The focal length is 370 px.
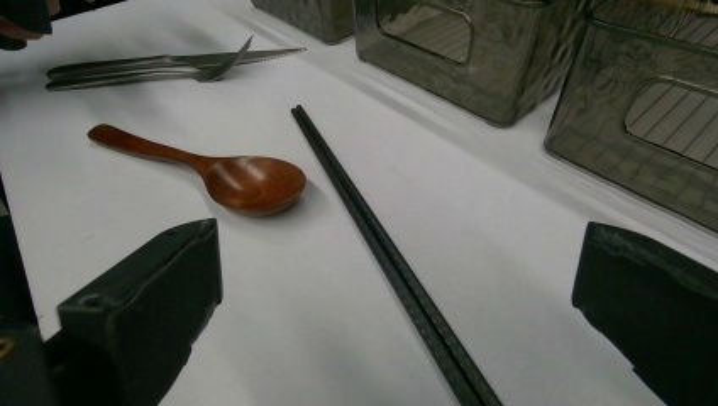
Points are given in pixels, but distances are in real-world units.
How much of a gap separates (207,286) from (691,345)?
3.56 inches

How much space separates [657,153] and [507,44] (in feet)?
0.297

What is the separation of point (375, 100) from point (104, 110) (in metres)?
0.218

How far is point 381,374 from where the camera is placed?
143 mm

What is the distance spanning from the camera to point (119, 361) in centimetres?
5.4

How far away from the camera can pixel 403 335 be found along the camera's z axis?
0.500 feet

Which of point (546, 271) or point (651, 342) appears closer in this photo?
point (651, 342)

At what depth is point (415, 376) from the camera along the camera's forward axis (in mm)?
141

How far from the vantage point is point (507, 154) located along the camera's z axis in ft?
0.717

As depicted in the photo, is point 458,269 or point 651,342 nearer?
point 651,342

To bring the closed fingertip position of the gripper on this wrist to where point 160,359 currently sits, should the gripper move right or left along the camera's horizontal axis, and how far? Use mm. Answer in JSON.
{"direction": "left", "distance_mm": 43}

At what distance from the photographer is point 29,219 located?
21.8 centimetres

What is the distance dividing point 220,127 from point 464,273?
0.196 m

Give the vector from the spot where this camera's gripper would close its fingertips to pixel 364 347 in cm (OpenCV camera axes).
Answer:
(-0.6, 5.3, 3.8)

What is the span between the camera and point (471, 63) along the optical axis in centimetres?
22.4

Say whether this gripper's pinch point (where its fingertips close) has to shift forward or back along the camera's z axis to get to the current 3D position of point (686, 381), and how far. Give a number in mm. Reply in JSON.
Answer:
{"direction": "back", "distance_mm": 48}

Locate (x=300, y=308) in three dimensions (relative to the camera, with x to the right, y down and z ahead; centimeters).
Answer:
(-2.6, 4.7, 16.5)

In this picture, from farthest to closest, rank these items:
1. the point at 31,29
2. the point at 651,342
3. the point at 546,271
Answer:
the point at 31,29, the point at 546,271, the point at 651,342

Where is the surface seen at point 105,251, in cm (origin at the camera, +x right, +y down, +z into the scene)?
(-13.6, 2.6, 19.7)

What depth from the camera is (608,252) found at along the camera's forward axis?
0.077 m

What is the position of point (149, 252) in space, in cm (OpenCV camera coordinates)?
(-3.9, 0.9, 6.8)

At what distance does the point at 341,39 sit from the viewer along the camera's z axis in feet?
1.100

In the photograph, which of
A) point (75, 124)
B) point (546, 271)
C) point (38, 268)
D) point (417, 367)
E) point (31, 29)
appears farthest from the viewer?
point (75, 124)

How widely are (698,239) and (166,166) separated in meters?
0.294

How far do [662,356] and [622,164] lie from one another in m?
0.149

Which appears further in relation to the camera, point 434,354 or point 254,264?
point 254,264

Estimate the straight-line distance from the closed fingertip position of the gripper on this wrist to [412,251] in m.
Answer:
0.072
